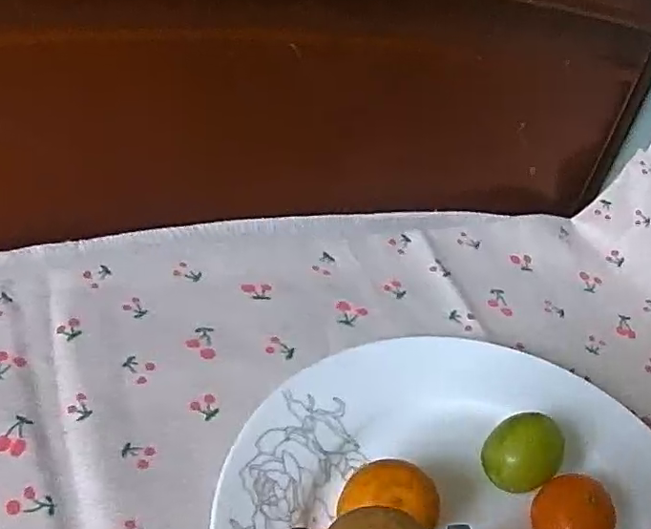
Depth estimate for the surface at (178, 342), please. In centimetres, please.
29
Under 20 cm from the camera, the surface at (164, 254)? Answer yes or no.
No.
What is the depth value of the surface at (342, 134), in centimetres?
34
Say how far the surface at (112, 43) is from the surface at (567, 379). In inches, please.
10
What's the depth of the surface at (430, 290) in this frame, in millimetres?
351
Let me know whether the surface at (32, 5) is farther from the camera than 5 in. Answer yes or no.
Yes.
